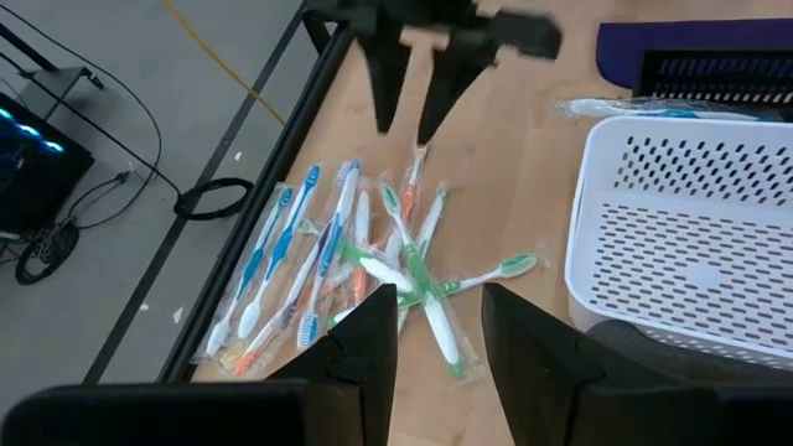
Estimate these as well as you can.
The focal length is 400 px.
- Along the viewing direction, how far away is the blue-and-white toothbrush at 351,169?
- ~40.4 cm
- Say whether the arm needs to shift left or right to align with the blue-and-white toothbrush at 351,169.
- Left
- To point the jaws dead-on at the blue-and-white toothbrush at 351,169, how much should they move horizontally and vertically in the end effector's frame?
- Left 6.0 cm; down 2.8 cm
